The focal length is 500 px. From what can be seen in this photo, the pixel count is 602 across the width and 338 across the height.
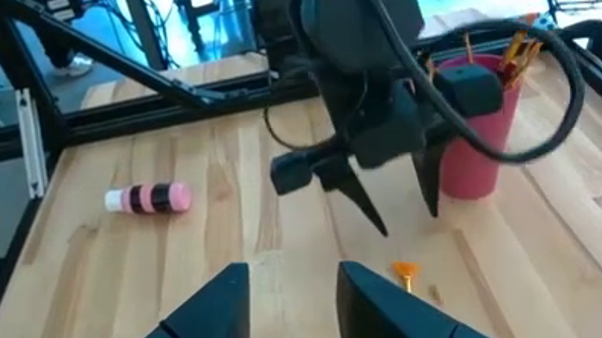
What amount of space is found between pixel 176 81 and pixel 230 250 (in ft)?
0.98

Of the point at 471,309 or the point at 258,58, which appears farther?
the point at 258,58

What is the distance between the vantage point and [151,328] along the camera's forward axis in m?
0.46

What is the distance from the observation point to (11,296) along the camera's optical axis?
1.679ft

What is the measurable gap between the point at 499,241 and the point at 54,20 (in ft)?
1.93

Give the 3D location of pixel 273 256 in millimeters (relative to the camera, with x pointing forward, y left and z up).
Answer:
(509, 29, -91)

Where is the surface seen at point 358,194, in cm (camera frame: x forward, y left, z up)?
(41.0, -4.6, -2.1)

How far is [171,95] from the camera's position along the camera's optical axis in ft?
2.33

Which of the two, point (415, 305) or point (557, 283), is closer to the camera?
point (415, 305)

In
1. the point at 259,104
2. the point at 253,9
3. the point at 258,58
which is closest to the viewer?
the point at 253,9

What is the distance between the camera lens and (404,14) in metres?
0.30

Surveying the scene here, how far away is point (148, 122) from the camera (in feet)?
2.40

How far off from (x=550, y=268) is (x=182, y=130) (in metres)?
0.50

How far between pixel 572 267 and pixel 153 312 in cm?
38.9

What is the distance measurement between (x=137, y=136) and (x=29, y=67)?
0.17m

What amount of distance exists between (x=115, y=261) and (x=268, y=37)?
351mm

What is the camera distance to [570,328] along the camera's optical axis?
408 millimetres

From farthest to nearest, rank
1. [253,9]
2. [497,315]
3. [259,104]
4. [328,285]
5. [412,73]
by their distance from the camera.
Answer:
[259,104] → [253,9] → [328,285] → [497,315] → [412,73]

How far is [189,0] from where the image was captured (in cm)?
255.6

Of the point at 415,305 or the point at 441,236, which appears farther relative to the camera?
the point at 441,236

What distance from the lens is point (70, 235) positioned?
1.893ft

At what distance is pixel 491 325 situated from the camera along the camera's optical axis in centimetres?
41.8

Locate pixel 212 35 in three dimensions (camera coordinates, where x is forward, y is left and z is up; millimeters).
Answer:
(2548, 456, 678)
